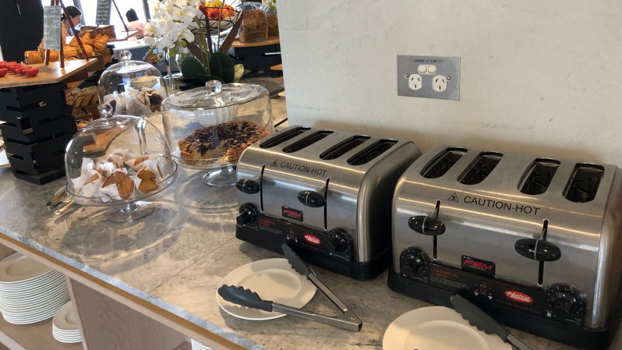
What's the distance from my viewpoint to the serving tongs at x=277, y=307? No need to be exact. 4 feet.
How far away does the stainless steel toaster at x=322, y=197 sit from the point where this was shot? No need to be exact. 4 feet.
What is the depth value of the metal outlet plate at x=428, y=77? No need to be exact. 5 feet.
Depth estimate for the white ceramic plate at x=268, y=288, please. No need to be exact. 4 feet.
